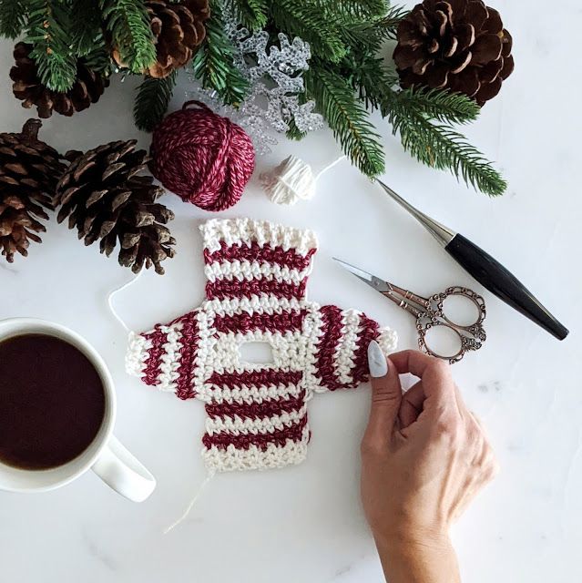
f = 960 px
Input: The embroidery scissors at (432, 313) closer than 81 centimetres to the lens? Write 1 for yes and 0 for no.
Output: 1
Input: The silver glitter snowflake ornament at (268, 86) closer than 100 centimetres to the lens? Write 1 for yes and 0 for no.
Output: 1
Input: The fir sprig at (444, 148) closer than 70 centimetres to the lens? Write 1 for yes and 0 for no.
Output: 1
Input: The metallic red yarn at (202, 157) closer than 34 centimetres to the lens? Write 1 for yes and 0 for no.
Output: 0
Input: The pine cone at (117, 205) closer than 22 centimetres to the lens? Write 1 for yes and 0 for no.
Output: 0
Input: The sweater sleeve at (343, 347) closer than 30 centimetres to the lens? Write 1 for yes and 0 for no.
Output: 0
